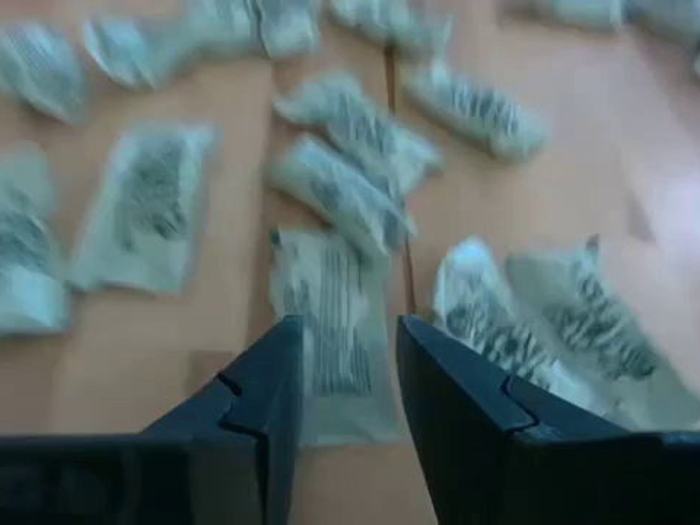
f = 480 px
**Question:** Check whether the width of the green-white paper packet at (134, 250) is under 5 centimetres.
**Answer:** yes

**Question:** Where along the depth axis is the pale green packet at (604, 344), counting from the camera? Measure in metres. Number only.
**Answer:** 0.126

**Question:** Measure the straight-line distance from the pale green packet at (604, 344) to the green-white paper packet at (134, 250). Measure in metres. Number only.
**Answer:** 0.129

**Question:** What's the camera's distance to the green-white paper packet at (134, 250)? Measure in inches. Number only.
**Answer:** 5.1

